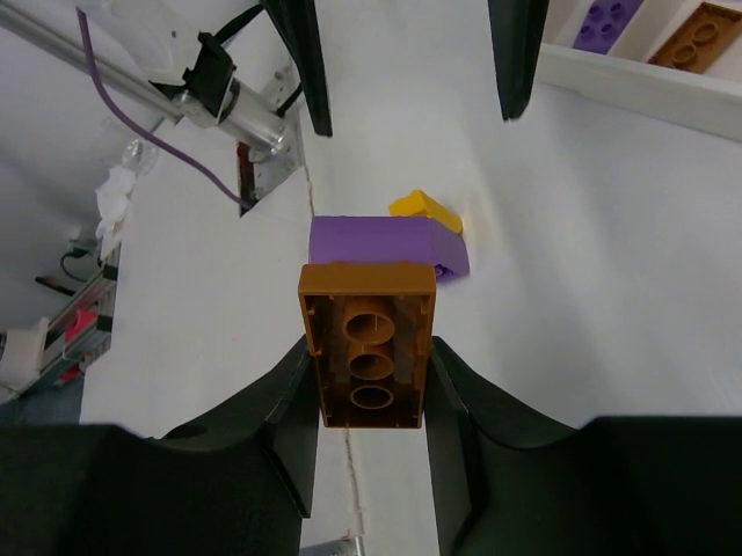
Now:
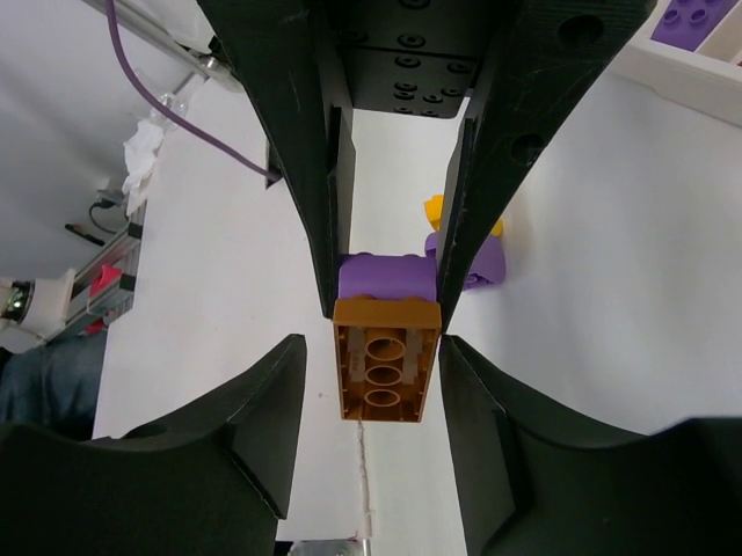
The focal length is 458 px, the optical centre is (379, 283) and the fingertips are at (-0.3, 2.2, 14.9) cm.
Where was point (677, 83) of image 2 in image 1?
[597, 83]
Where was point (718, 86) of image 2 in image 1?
[628, 80]
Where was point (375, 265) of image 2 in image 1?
[352, 227]
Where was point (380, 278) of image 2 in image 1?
[360, 242]
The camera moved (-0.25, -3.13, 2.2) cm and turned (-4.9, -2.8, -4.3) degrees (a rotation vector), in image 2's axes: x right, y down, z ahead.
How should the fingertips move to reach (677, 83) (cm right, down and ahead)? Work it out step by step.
Same point in image 1: (597, 83)
Lens distortion: small
Corrected for the turn = (597, 83) rotated by (4.9, 2.8, 4.3) degrees = (652, 48)
Shift in y = 48 − 83 = -35 px
Pixels from centre = 48 − 283 = -235 px
Depth = (focal length × move down − pixels from centre × move ahead) ÷ shift = (458 × (-3.13) − (-235) × 2.2) ÷ (-35) = (-1433.54 − (-517)) ÷ (-35) = -916.54 ÷ (-35) = 26.2 cm
Right of the camera ≈ 17.4 cm
Down from the camera ≈ -11.6 cm
Offset = (right, down, depth) − fingertips = (17.4, -11.6, 26.2) − (-0.3, 2.2, 14.9) = (17.7, -13.8, 11.3) cm
If I closed now, would that point be between the fingertips? no
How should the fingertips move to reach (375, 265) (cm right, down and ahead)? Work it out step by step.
Same point in image 1: (352, 227)
Lens distortion: small
Corrected for the turn = (352, 227) rotated by (4.9, 2.8, 4.3) degrees = (380, 186)
Shift in y = 186 − 265 = -79 px
Pixels from centre = 186 − 283 = -97 px
Depth = (focal length × move down − pixels from centre × move ahead) ÷ shift = (458 × (-3.13) − (-97) × 2.2) ÷ (-79) = (-1433.54 − (-213.4)) ÷ (-79) = -1220.14 ÷ (-79) = 15.4 cm
Right of the camera = (x − centre x) × depth ÷ focal length = (375 − 379) × 15.4 ÷ 458 = -0.1 cm
Down from the camera = (y − centre y) × depth ÷ focal length = (265 − 283) × 15.4 ÷ 458 = -0.6 cm
Offset = (right, down, depth) − fingertips = (-0.1, -0.6, 15.4) − (-0.3, 2.2, 14.9) = (0.2, -2.8, 0.5) cm
If I closed now, would that point be between the fingertips? no
